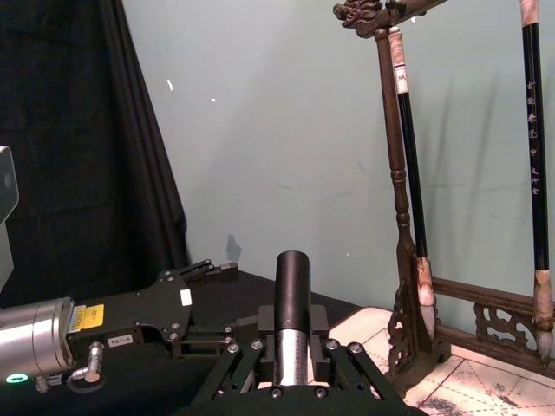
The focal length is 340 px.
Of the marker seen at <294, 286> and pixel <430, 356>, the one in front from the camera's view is the marker seen at <294, 286>.
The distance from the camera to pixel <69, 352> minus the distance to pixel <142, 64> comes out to -60.7 centimetres.
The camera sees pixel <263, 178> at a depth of 63.0 centimetres.
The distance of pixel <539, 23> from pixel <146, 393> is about 53.3 centimetres.
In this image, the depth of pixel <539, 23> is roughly 30.0 centimetres.
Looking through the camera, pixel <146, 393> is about 37.3 centimetres away.
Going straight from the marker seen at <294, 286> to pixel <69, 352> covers 20.8 centimetres.
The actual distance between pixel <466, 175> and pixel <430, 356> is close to 20.1 centimetres.
